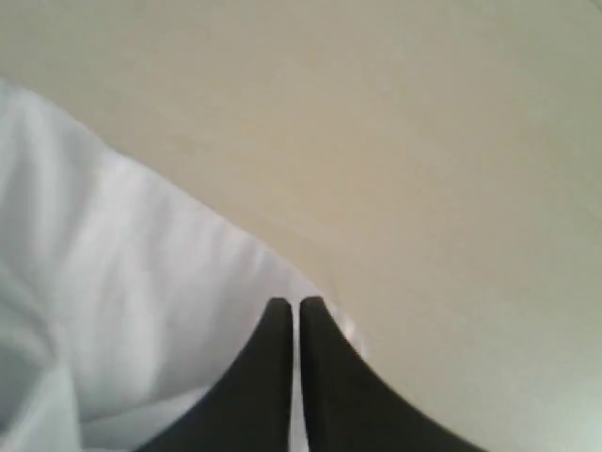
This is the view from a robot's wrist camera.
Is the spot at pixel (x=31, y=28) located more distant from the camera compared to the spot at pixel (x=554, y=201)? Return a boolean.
False

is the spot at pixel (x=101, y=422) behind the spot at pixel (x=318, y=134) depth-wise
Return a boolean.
False

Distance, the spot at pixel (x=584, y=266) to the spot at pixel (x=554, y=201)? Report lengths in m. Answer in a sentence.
Between the spot at pixel (x=584, y=266) and the spot at pixel (x=554, y=201), the distance is 0.038 m.

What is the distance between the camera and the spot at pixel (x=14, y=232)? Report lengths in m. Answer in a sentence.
Along the camera's viewing axis, the spot at pixel (x=14, y=232) is 0.147 m out.

